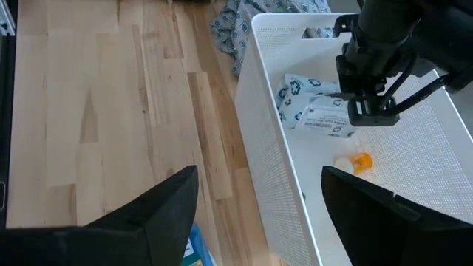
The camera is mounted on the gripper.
- What is the separation between the fingertips and the white basket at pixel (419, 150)? Roughly is fine. Write numbers in words.
- Four hundred thirty-seven millimetres
